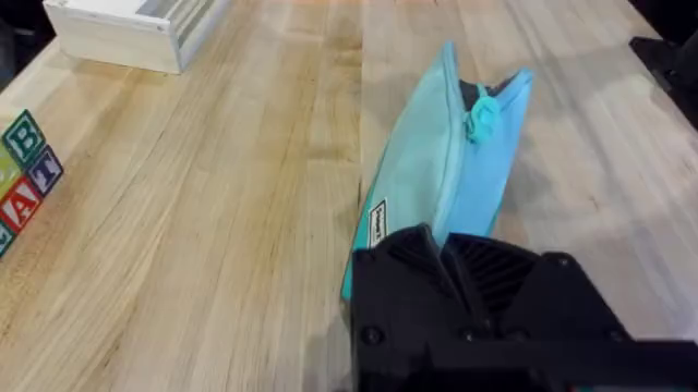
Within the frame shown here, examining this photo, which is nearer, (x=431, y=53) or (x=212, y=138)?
(x=212, y=138)

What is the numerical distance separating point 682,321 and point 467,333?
28.2 centimetres

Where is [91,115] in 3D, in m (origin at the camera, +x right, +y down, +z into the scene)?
(-0.221, -0.073, 0.345)

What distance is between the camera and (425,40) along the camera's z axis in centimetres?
49.5

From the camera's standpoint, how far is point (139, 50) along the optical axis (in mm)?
379

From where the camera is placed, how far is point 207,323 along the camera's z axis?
0.245m

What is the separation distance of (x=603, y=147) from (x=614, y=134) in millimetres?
33

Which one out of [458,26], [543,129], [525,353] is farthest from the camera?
[458,26]

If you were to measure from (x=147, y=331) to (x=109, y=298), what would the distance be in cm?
3.5

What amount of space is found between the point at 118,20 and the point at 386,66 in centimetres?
26.7

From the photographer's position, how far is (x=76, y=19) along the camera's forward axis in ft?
1.181

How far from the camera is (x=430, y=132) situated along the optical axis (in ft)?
0.818

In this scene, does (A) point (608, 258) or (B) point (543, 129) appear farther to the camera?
(B) point (543, 129)

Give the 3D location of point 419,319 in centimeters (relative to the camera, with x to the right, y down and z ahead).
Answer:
(2.1, 3.4, 11.3)

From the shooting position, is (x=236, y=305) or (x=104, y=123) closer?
(x=236, y=305)

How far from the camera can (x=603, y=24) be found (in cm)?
59.0

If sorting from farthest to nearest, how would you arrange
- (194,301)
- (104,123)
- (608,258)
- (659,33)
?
(659,33), (104,123), (608,258), (194,301)

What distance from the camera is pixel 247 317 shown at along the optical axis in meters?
0.251

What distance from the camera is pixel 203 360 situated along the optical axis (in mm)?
232

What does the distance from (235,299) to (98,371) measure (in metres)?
0.081

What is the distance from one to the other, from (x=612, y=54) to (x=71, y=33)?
0.636m

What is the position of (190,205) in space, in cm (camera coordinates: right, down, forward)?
(-11.7, 0.4, 29.9)

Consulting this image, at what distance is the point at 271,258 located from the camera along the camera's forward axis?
0.914ft
